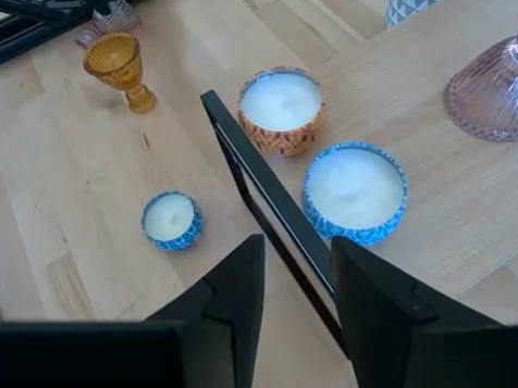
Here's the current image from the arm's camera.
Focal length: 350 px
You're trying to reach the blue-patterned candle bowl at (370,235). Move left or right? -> Right, that's it.
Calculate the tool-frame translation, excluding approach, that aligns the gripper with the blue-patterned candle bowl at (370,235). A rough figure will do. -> Move 0.05 meters to the right and 0.04 meters down.
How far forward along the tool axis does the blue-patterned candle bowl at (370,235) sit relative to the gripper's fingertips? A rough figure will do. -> 0.08 meters or so.
